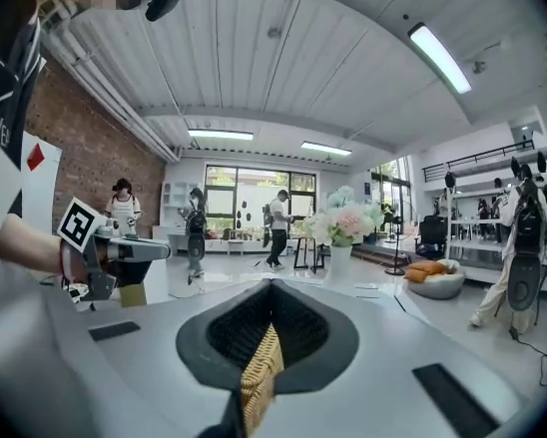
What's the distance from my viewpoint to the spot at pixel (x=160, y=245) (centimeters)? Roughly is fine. 23 centimeters or so.
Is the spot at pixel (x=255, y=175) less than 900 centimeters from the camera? Yes.
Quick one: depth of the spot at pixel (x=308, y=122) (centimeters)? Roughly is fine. 247 centimeters from the camera.
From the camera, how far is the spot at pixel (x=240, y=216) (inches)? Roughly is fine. Approximately 177 inches.
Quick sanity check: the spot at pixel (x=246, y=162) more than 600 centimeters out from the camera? No.
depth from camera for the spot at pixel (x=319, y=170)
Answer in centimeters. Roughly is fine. Its depth is about 451 centimeters.
